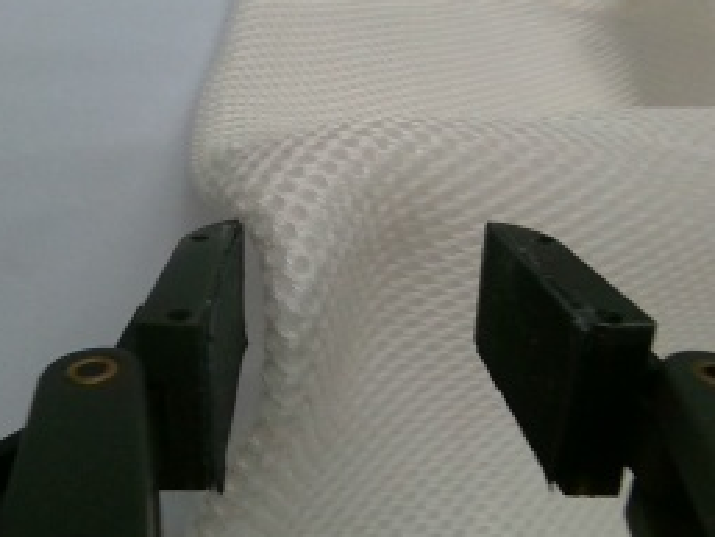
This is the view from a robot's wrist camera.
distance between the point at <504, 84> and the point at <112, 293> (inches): 7.0
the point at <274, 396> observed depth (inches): 4.6
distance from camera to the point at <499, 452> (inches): 6.8
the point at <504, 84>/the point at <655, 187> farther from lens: point at <504, 84>
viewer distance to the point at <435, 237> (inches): 6.5
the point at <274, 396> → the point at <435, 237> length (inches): 2.7
